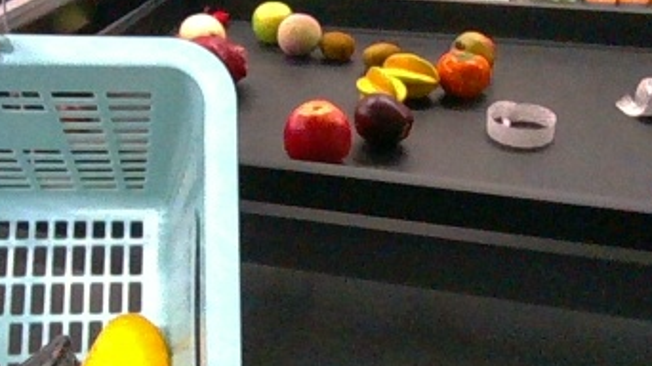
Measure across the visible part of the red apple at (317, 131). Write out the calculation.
Actual size ≈ 9.1 cm
Opposite edges: (285, 131), (351, 131)
Size in the image = 351 - 285 = 66 px
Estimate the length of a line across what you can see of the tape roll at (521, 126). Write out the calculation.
Actual size ≈ 9.9 cm
Opposite edges: (487, 124), (555, 124)
Size in the image = 555 - 487 = 68 px
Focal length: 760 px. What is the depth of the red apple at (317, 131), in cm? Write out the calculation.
Distance = focal length * actual size / size in the image = 760 * 9.1 / 66 = 104.8 cm
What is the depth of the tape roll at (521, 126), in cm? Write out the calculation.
Distance = focal length * actual size / size in the image = 760 * 9.9 / 68 = 110.6 cm
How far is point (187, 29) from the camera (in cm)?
135.1
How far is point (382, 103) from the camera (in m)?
1.089
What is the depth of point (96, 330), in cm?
54.1
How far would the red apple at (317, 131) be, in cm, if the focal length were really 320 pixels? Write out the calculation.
Distance = focal length * actual size / size in the image = 320 * 9.1 / 66 = 44.1 cm
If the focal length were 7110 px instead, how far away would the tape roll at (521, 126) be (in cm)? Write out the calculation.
Distance = focal length * actual size / size in the image = 7110 * 9.9 / 68 = 1035.1 cm
